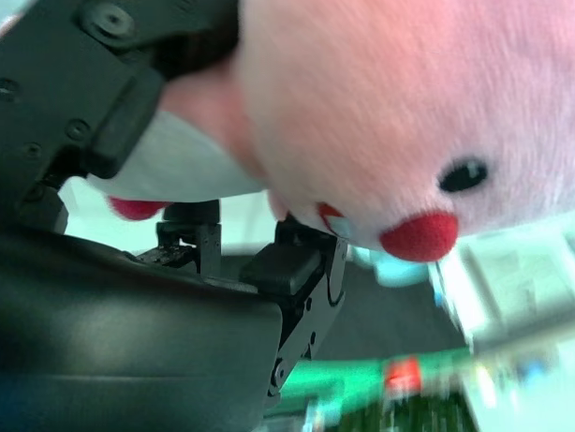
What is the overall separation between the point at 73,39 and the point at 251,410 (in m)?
0.08

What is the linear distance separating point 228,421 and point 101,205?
1.163 feet

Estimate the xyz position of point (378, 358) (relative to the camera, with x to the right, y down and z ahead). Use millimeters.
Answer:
(209, 325, 836)

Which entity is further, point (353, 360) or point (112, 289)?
point (353, 360)

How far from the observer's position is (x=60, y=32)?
6.0 centimetres

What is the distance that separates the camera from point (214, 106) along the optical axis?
2.98 inches

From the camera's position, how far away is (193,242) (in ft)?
0.42

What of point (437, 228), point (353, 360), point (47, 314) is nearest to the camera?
point (47, 314)

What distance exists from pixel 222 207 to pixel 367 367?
0.62 meters

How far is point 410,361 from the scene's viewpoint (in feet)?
2.83

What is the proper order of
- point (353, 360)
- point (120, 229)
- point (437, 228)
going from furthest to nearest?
point (353, 360)
point (120, 229)
point (437, 228)

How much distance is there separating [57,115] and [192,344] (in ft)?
0.15

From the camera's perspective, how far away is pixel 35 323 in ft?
0.17

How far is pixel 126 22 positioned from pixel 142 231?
38.0 centimetres

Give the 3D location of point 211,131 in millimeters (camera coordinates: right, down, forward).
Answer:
(-16, -18, 78)

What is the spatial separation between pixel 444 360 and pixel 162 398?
982 mm

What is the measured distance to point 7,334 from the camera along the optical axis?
5.0cm

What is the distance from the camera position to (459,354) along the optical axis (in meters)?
0.92

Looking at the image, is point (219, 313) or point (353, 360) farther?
point (353, 360)

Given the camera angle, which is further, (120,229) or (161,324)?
(120,229)

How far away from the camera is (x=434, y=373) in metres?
0.93

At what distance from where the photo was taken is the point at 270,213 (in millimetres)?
417

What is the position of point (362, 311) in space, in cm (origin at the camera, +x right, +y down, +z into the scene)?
(18.2, 23.1, 88.8)
